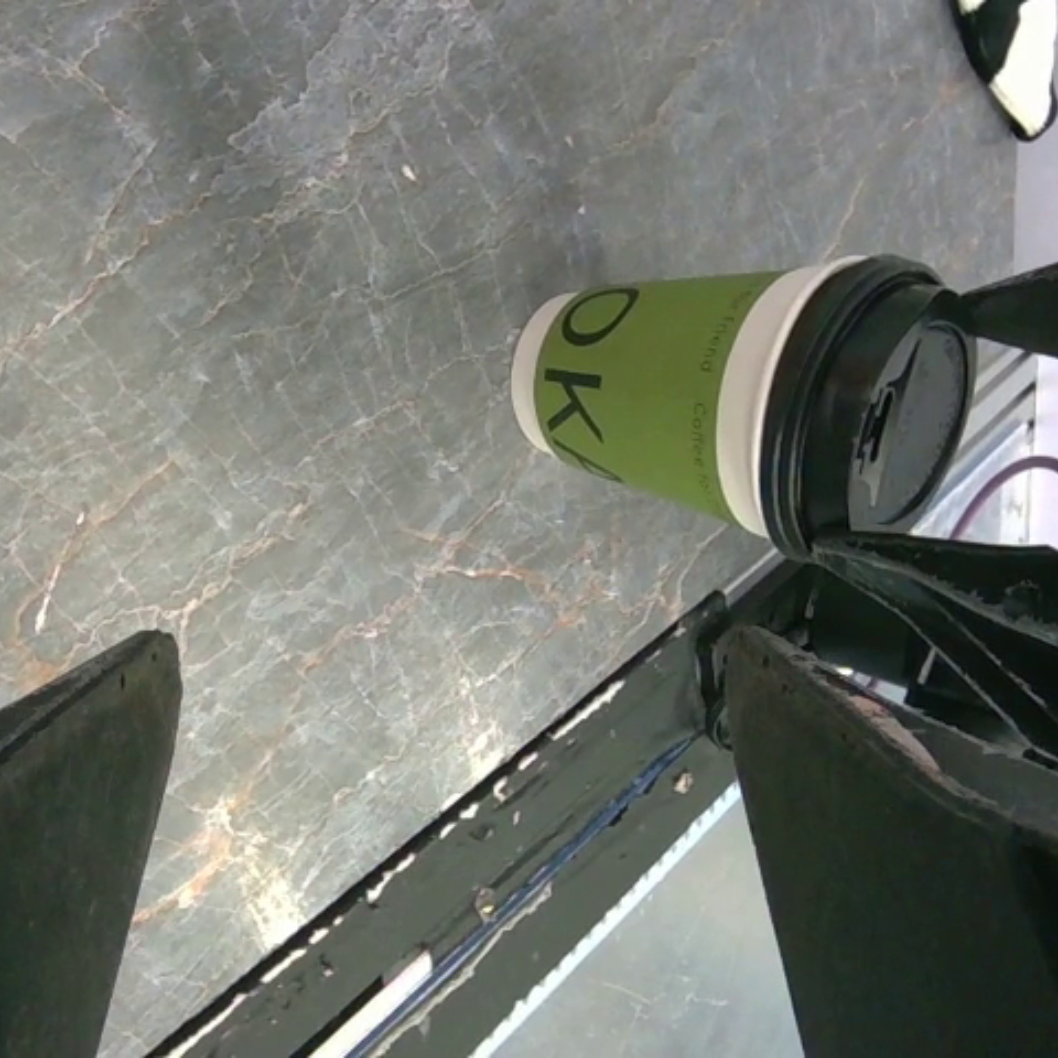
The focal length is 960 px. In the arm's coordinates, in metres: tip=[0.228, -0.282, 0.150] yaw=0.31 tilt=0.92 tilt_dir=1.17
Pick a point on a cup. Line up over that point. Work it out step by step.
Cup: at (660, 397)
Spot straight below the gripper: (107, 508)
Offset right in the image ≈ 0.137 m
Offset up in the image ≈ 0.025 m
Image right, in the arm's axes = (cos(yaw), sin(yaw)) = (cos(0.31), sin(0.31)) = (0.952, 0.305)
Image up, in the arm's axes = (-sin(yaw), cos(yaw)) = (-0.305, 0.952)
Move = offset right × image right + offset up × image up = 0.137 × (0.952, 0.305) + 0.025 × (-0.305, 0.952) = (0.123, 0.066) m
Target = tip + move = (0.228, -0.282) + (0.123, 0.066) = (0.351, -0.216) m
Distance to move = √(0.123² + 0.066²) = 0.140 m
Lined up before moving (within 0.02 m)? 0.140 ≥ 0.02, so no
